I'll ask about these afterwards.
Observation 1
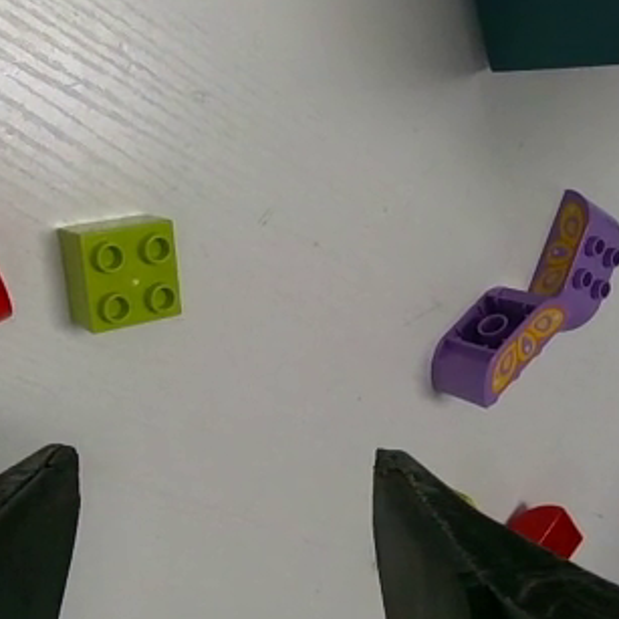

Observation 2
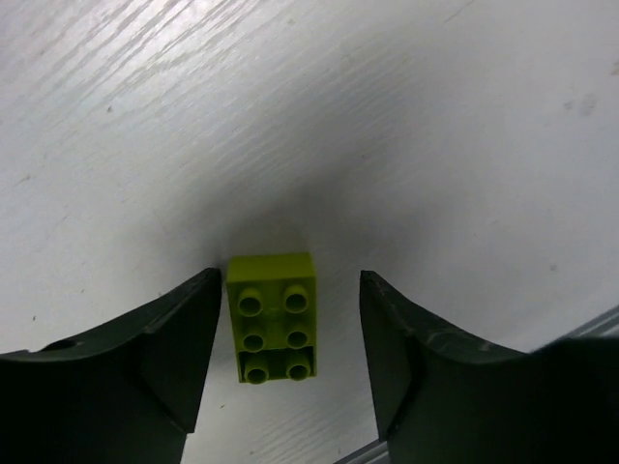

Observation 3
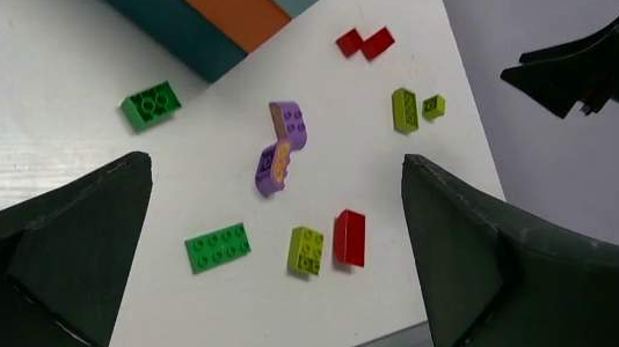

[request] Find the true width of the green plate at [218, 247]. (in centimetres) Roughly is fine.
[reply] 3cm.
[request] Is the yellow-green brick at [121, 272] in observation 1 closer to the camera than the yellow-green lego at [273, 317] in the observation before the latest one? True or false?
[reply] False.
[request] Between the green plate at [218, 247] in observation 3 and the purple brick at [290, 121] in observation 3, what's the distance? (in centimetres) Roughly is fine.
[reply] 17cm.
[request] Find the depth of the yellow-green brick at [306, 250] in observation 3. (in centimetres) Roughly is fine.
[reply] 49cm.
